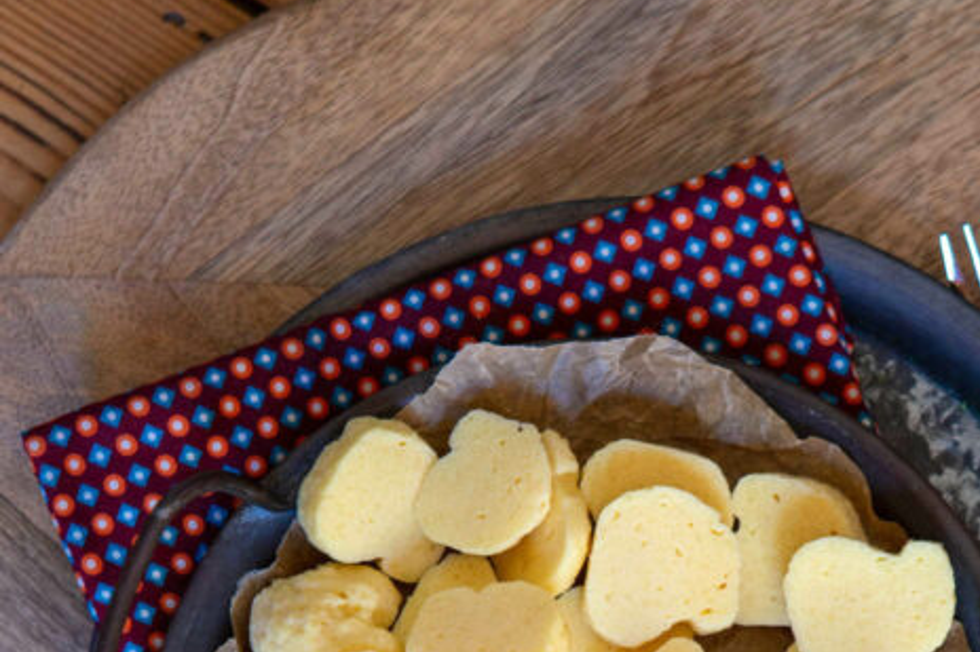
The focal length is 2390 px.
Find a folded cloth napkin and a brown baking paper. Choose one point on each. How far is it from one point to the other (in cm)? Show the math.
Folded cloth napkin: at (505, 296), depth ≈ 70.4 cm
Brown baking paper: at (588, 420), depth ≈ 69.8 cm
Difference in the image plane ≈ 4.5 cm
Depth difference = 70.4 − 69.8 = 0.6 cm
Distance = √(difference in the image plane² + depth difference²) = √(4.5² + 0.6²) = 4.5 cm
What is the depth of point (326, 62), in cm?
72.9
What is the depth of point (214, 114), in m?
0.73
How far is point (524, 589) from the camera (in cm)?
67.2
